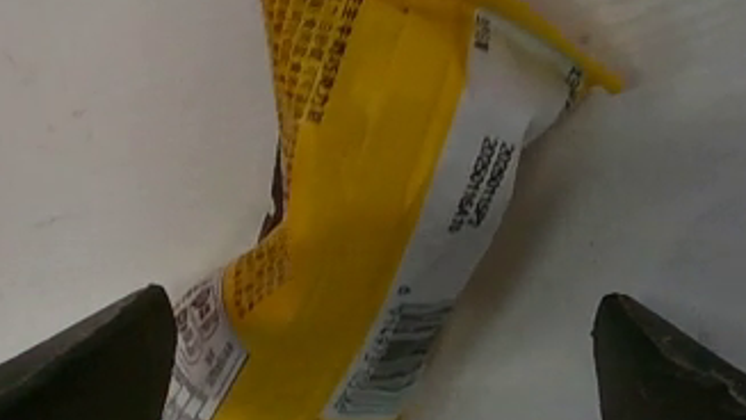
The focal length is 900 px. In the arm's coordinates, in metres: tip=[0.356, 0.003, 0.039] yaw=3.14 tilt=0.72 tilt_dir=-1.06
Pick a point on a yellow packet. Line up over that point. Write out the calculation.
Yellow packet: at (416, 78)
Going straight down, the gripper lands at: (382, 316)
Gap right in the image: about 0.007 m
Gap up in the image: about 0.040 m
Image right, in the arm's axes = (cos(yaw), sin(yaw)) = (cos(3.14), sin(3.14)) = (-1.000, 0.002)
Image up, in the arm's axes = (-sin(yaw), cos(yaw)) = (-0.002, -1.000)
Move = gap right * image right + gap up * image up = 0.007 * (-1.000, 0.002) + 0.040 * (-0.002, -1.000) = (-0.007, -0.040) m
Target = tip + move = (0.356, 0.003) + (-0.007, -0.040) = (0.349, -0.037) m
Length of the move = sqrt((-0.007)^2 + (-0.040)^2) = 0.041 m
Lined up before moving (within 0.02 m)? 0.041 >= 0.02, so no
